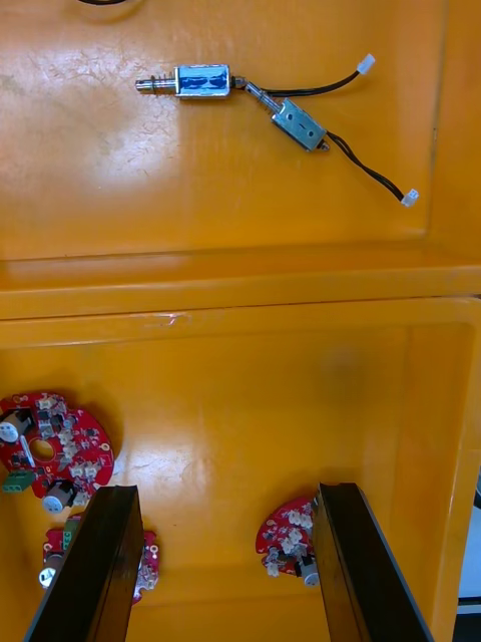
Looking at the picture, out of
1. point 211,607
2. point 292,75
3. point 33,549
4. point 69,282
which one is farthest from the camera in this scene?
point 211,607

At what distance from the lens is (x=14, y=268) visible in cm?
23.6

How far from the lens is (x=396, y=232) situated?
254mm

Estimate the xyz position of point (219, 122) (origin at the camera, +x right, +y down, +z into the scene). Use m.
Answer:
(-0.007, -0.111, 0.231)

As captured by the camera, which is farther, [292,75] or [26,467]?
[26,467]

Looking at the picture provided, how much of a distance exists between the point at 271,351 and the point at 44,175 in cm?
18.3

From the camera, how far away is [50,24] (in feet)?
0.699

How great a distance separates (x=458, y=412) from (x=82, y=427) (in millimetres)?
240

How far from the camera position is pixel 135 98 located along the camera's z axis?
0.741ft

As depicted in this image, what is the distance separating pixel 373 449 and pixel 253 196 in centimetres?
21.0

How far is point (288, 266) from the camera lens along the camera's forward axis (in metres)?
0.209

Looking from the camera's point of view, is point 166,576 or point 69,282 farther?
point 166,576

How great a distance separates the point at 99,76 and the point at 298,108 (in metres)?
0.114

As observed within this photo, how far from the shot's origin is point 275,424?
29.2 centimetres

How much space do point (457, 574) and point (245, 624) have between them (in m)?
0.181

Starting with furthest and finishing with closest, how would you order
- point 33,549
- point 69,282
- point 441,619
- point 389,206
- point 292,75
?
point 33,549, point 441,619, point 389,206, point 292,75, point 69,282

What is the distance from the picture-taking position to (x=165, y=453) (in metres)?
0.295

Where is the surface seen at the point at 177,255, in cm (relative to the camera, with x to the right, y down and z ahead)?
(-3.3, -3.5, 24.7)

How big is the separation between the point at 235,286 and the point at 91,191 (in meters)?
0.116

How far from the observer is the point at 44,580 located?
29.8cm

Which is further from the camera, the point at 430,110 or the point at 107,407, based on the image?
the point at 107,407

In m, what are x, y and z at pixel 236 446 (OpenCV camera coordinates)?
(0.004, 0.102, 0.295)

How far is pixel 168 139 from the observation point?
23.3 centimetres
